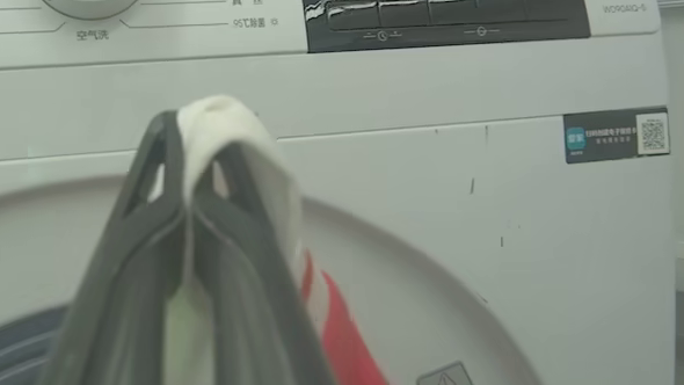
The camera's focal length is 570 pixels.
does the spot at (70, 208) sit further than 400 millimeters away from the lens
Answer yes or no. No
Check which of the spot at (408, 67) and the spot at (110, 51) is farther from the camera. The spot at (408, 67)
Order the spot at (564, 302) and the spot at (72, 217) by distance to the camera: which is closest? The spot at (72, 217)
